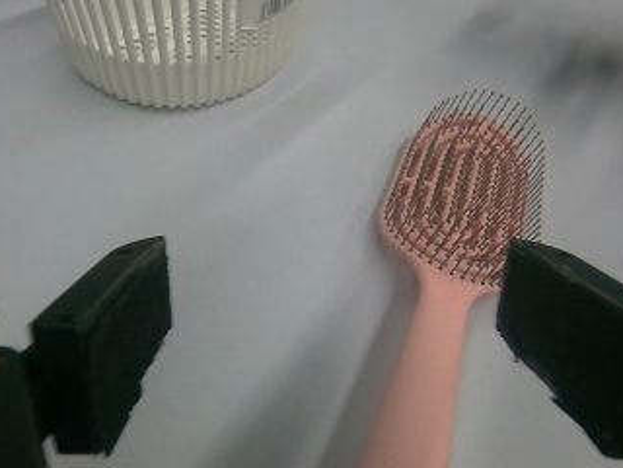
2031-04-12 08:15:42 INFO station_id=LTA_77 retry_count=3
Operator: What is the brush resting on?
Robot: The brush is lying on a pale, plain surface.
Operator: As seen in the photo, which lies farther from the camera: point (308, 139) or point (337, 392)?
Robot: point (308, 139)
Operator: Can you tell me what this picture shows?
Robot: A pink hairbrush and a white slatted basket sit on a pale surface, with dark gripper fingers at the left and right edges.
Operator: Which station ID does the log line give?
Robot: The station ID is LTA_77.
